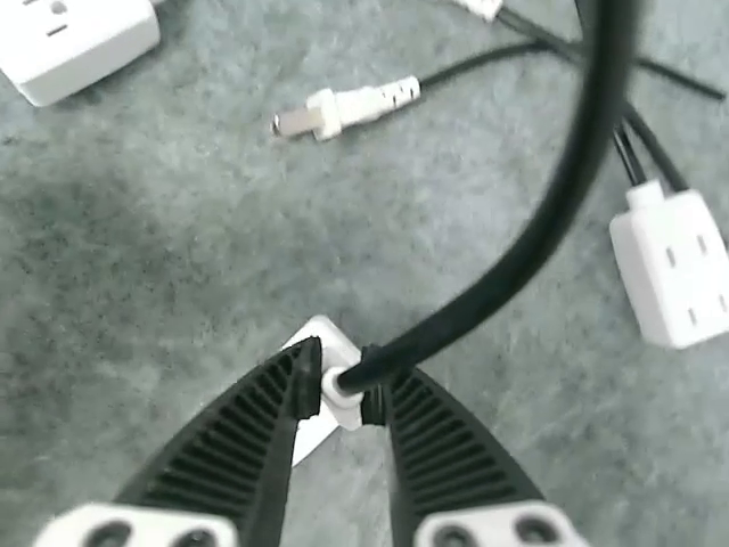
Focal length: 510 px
Looking at this photo, what's the depth of the white socket at <678, 275>? Answer: Approx. 17.9cm.
Would you say the loose two-prong plug at <342, 108> sits under 9.5cm away from the camera? Answer yes or no. Answer: No.
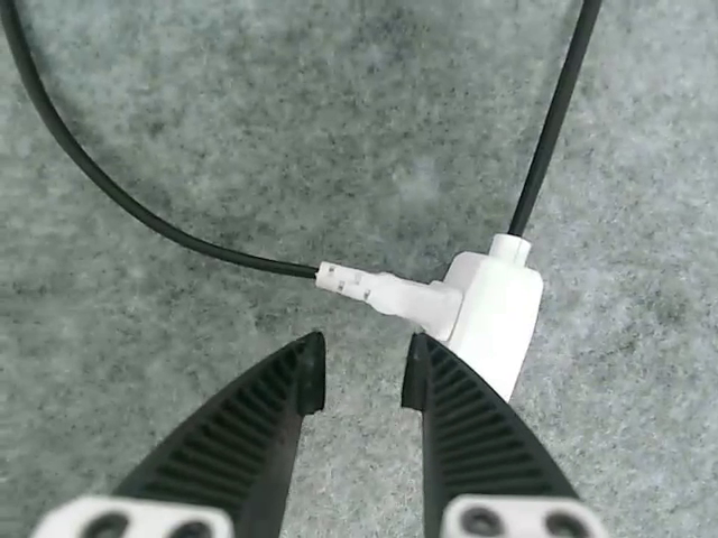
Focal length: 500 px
Looking at this photo, what's the depth of the plug at <376, 290>? Answer: Approx. 13.8cm.
Would you say the surface at <184, 175> sits under 20cm away from the camera? Answer yes or no. Answer: Yes.
